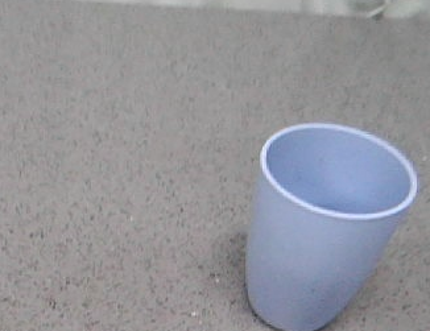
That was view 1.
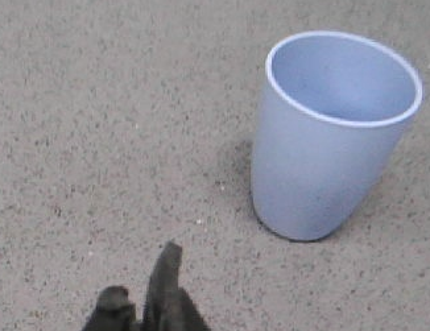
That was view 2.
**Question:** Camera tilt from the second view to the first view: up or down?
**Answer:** Up.

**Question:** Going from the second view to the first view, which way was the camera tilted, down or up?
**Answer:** Up.

